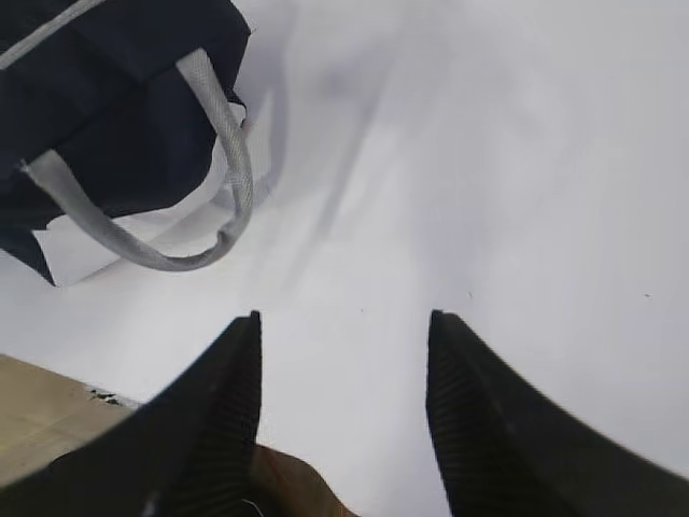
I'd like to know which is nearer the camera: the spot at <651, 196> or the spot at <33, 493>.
spot at <33, 493>

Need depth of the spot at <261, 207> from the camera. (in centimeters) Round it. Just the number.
48

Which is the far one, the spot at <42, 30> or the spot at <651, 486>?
spot at <42, 30>

